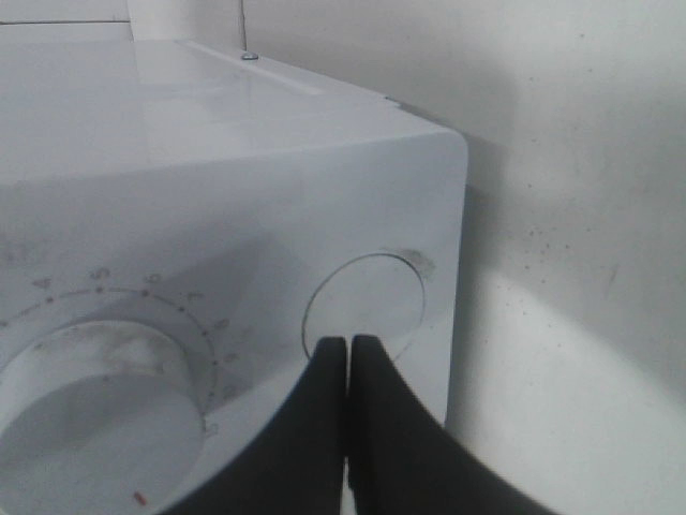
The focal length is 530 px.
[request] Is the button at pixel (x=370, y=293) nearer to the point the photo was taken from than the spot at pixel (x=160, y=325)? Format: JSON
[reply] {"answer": false}
